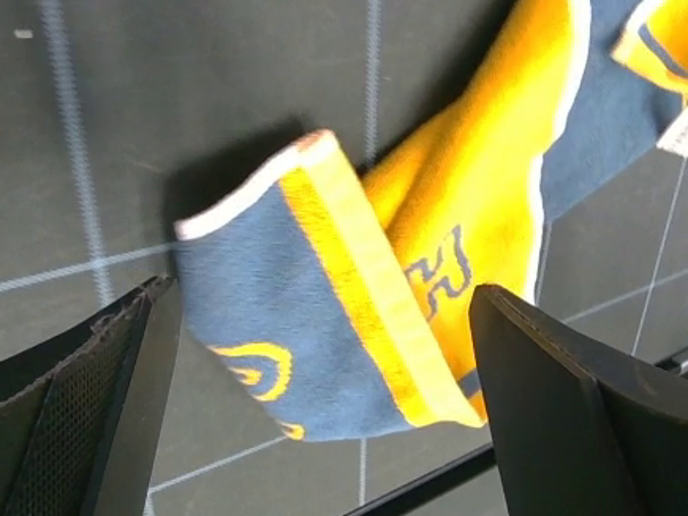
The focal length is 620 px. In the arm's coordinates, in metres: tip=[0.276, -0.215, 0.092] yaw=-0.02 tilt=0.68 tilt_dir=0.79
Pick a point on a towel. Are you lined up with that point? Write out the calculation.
Towel: at (328, 279)
Going straight down, the gripper lands at: (232, 210)
Offset right in the image ≈ 0.033 m
Offset up in the image ≈ -0.032 m
Image right, in the arm's axes = (cos(yaw), sin(yaw)) = (cos(-0.02), sin(-0.02)) = (1.000, -0.020)
Image up, in the arm's axes = (-sin(yaw), cos(yaw)) = (0.020, 1.000)
Move = offset right × image right + offset up × image up = 0.033 × (1.000, -0.020) + (-0.032) × (0.020, 1.000) = (0.032, -0.033) m
Goal = tip + move = (0.276, -0.215) + (0.032, -0.033) = (0.308, -0.248) m
Length of the move = √(0.032² + (-0.033)²) = 0.046 m
Lined up (within 0.02 m)? 0.046 ≥ 0.02, so no
